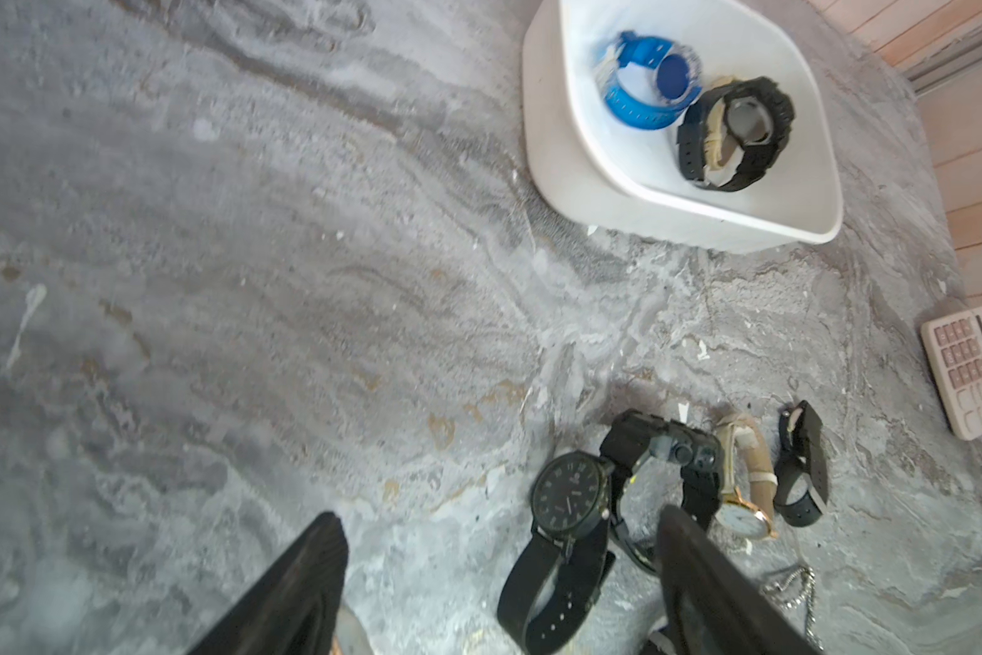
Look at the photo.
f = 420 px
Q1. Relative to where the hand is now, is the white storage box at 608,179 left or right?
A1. right

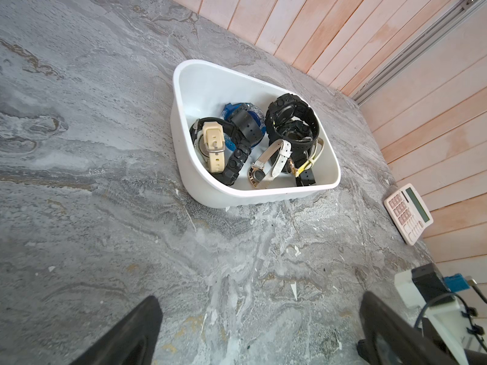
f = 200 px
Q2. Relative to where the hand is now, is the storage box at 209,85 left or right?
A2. left

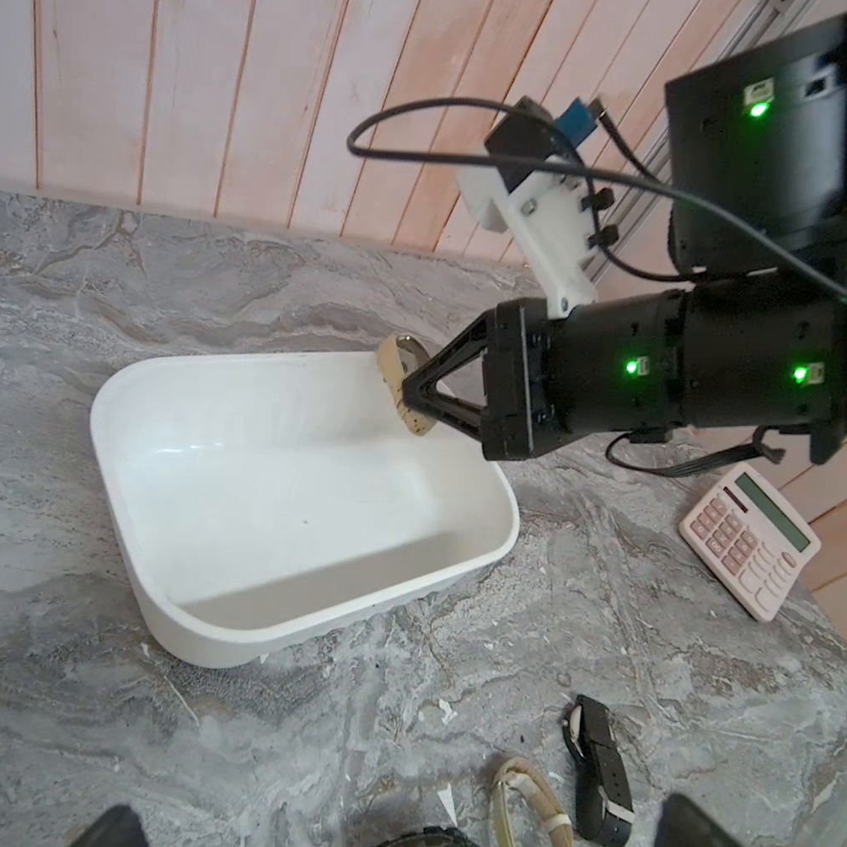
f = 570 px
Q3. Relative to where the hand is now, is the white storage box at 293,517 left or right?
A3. left

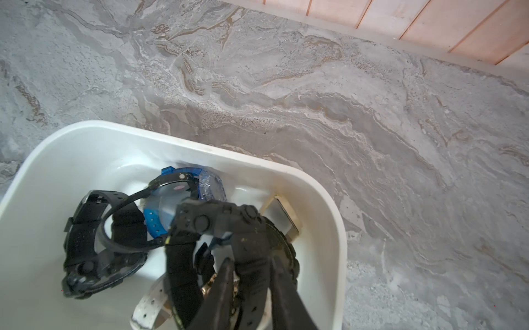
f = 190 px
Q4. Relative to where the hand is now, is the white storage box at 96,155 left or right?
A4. left

